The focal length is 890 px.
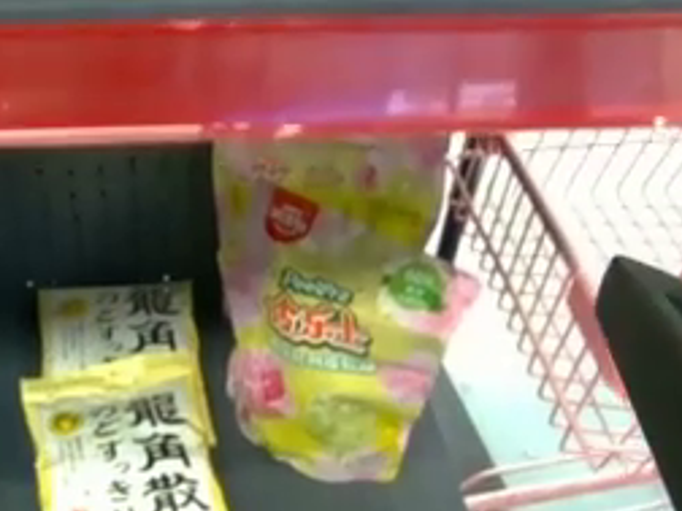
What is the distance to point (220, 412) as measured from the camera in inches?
25.71

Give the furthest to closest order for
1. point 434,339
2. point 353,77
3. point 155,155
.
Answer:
point 155,155 → point 434,339 → point 353,77

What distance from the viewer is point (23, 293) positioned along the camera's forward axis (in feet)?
2.325

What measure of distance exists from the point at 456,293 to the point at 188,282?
0.861ft

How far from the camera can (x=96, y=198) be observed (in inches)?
26.23

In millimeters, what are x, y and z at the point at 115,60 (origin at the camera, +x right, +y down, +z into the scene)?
(-73, -62, 284)

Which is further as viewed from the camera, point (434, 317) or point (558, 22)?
point (434, 317)

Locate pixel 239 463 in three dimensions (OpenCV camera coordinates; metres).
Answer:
(-0.073, 0.149, 0.625)

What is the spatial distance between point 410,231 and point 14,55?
0.405 m

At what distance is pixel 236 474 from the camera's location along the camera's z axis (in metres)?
0.619

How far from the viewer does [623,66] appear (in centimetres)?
32.5

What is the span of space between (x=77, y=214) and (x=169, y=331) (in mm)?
115

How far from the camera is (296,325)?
1.868 ft

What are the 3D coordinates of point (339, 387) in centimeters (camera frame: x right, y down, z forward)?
(-0.3, 8.6, 57.7)

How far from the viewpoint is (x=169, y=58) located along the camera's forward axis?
0.288m

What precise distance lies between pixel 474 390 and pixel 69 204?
2.386 ft

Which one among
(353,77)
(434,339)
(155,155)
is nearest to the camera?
(353,77)

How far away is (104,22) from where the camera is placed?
28.2 cm

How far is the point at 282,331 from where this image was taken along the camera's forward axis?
0.575 metres

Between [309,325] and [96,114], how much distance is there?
0.299 m

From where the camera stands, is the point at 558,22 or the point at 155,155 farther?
the point at 155,155

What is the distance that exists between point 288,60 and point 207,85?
0.090 ft
